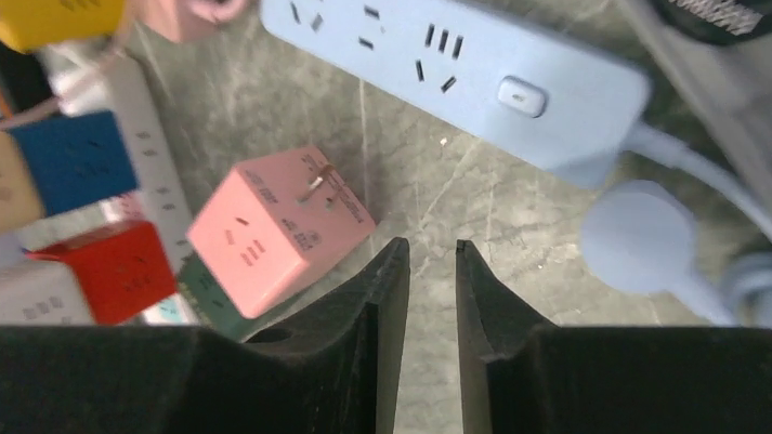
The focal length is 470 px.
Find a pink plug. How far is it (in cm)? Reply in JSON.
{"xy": [283, 222], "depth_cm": 21.7}
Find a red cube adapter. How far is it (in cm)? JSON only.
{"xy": [114, 257], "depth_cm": 31.6}
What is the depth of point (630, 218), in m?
0.152
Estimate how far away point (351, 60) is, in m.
0.200
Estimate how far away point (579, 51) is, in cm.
15.2
